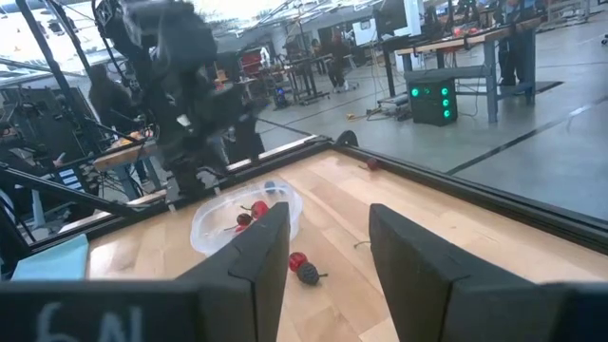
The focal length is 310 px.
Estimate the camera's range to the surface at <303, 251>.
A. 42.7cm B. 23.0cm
A. 42.7cm

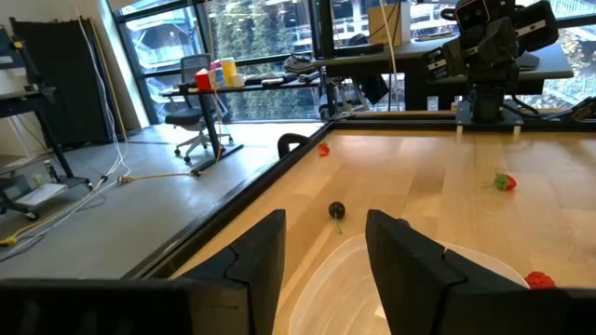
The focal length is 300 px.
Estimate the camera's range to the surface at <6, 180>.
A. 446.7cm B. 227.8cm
B. 227.8cm

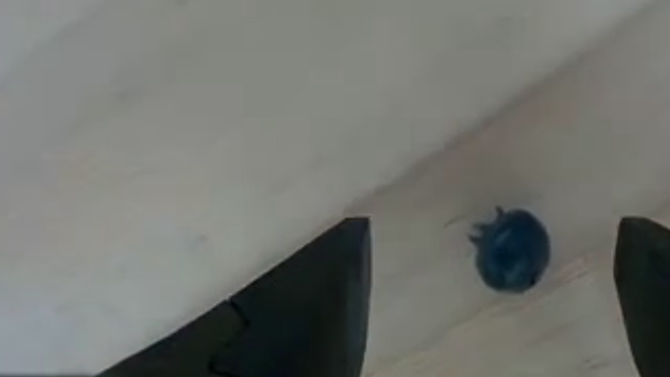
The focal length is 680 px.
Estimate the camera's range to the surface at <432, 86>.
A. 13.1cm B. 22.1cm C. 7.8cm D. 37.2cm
A. 13.1cm

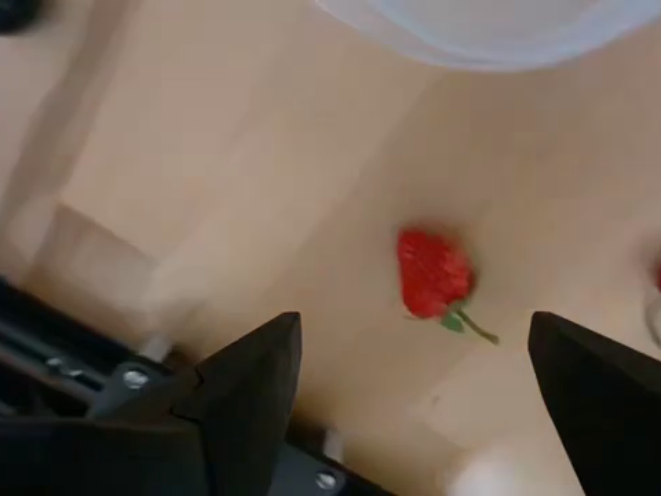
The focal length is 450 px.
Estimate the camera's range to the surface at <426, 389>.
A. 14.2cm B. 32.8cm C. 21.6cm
C. 21.6cm

